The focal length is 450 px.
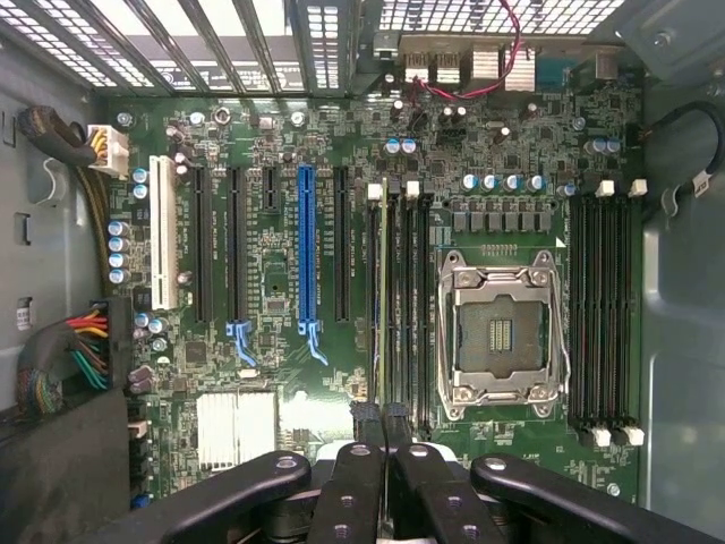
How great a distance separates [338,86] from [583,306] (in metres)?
0.197

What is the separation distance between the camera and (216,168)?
26.1 cm

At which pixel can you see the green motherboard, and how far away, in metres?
(272,283), 0.265 metres

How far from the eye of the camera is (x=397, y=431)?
0.129 meters

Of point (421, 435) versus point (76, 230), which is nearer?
point (76, 230)

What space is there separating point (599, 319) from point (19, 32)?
1.080 feet

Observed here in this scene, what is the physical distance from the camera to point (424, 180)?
267 millimetres

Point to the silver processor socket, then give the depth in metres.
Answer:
[497, 333], 0.269 metres

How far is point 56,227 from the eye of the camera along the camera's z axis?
223mm

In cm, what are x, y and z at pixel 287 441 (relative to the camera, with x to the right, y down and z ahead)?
(-4.5, 9.9, 26.8)

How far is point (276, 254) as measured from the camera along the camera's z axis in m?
0.265

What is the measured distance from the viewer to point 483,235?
270mm

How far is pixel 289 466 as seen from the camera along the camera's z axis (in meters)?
0.098

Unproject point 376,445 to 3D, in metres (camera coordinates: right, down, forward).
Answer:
(0.004, 0.045, 0.118)

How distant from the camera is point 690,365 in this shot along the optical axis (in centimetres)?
24.2

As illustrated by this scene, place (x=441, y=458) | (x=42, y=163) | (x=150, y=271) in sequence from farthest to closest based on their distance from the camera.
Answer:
(x=150, y=271), (x=42, y=163), (x=441, y=458)

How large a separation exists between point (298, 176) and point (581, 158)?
0.173m

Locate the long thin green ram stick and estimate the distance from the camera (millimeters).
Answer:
(381,295), 261 millimeters

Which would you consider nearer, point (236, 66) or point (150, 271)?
point (236, 66)

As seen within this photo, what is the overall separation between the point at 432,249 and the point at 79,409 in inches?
7.81
